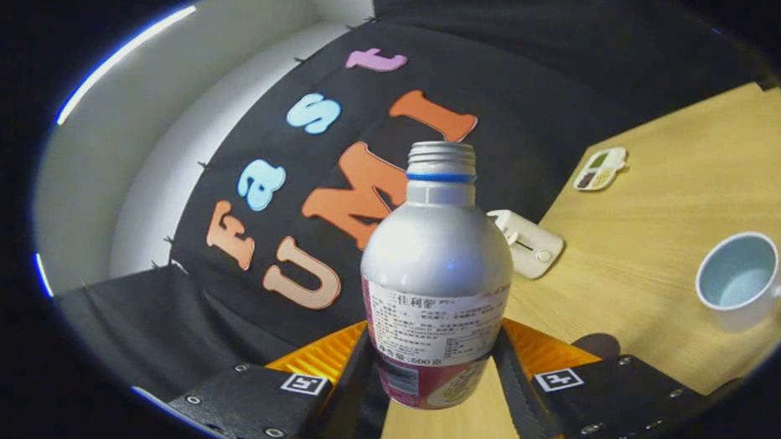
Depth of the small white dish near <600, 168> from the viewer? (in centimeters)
Its depth is about 50.5 centimeters.
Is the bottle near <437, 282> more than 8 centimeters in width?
No.
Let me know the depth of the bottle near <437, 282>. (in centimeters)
Around 9.2 centimeters.
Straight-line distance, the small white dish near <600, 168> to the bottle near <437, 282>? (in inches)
Straight line: 23.3 inches.
